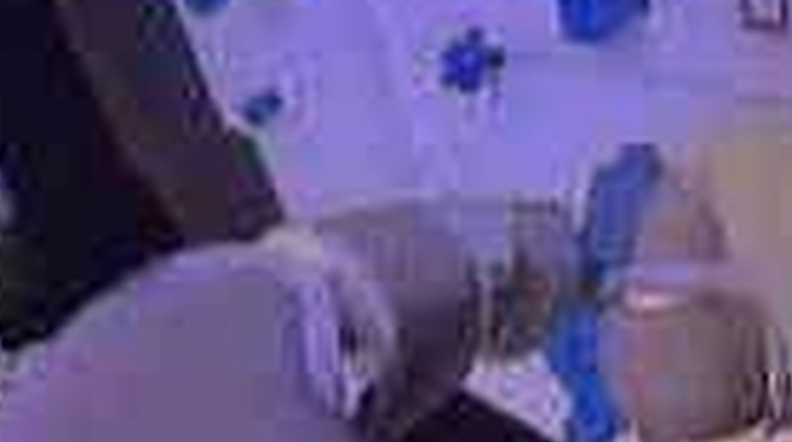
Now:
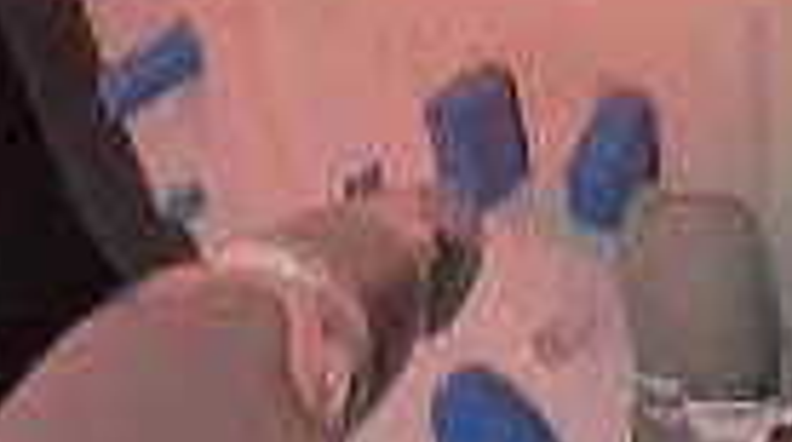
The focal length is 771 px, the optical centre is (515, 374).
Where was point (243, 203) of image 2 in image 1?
[327, 96]
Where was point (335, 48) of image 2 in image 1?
out of view
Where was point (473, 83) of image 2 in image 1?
out of view
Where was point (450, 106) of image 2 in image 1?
out of view
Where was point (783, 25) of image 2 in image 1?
out of view
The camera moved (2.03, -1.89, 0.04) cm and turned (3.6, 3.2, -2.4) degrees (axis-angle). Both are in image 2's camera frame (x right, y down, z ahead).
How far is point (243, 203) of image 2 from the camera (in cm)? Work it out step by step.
Same point in image 1: (327, 96)
Lens distortion: too large to triangulate
Depth by eye ≈ 29.3 cm
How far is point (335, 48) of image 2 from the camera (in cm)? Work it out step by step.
Same point in image 1: out of view, so can't triangulate
Depth by eye ≈ 20.4 cm
